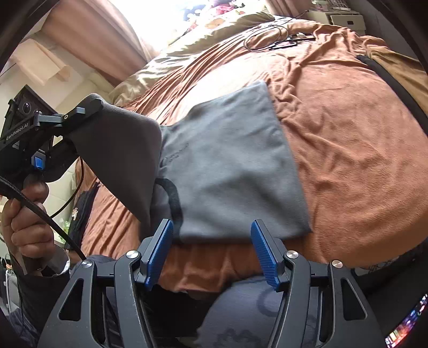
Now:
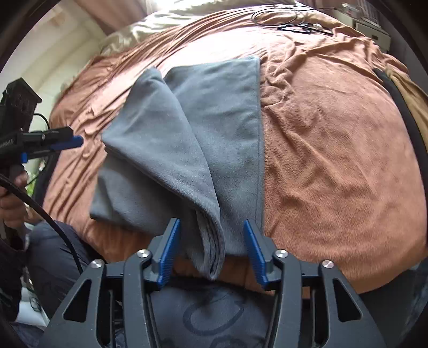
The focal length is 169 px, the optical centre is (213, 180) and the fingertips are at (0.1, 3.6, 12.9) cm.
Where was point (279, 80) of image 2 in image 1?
[286, 95]
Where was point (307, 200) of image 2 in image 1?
[335, 181]
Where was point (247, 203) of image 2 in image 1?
[290, 192]
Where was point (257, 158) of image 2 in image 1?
[288, 158]
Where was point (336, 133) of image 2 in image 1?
[342, 124]
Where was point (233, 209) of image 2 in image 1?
[280, 200]
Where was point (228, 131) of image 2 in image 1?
[259, 145]
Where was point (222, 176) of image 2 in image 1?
[264, 177]
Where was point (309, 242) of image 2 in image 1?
[347, 212]
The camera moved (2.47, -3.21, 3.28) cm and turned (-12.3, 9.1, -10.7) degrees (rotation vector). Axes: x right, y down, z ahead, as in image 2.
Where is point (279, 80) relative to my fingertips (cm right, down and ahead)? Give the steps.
Same point in image 1: (286, 95)
Lens distortion: too large to triangulate
Depth ≈ 21.9 cm
Right of the camera ≈ 10.6 cm
Down from the camera ≈ -15.9 cm
From the fingertips = (right, down, depth) - fingertips = (10.6, -15.9, 21.9) - (0.1, 3.6, 12.9) = (10.5, -19.5, 9.0) cm
Between the fingers? no
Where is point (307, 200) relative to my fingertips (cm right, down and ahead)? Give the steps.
Same point in image 1: (335, 181)
Lens distortion: significant, but it mostly cancels in the depth
Corrected for the turn = (335, 181) rotated by (12.3, -9.1, 10.7) degrees = (300, 165)
Shift in y = 165 - 200 = -35 px
Pixels from centre = 165 - 180 = -15 px
Depth = (focal length · move down - pixels from centre · move ahead) / shift = (169 · (-3.21) - (-15) · 3.28) / (-35) = (-542.49 - (-49.2)) / (-35) = -493.29 / (-35) = 14.1 cm
Right of the camera ≈ 8.9 cm
Down from the camera ≈ 1.9 cm
From the fingertips = (right, down, depth) - fingertips = (8.9, 1.9, 14.1) - (0.1, 3.6, 12.9) = (8.8, -1.7, 1.2) cm
Between the fingers? no
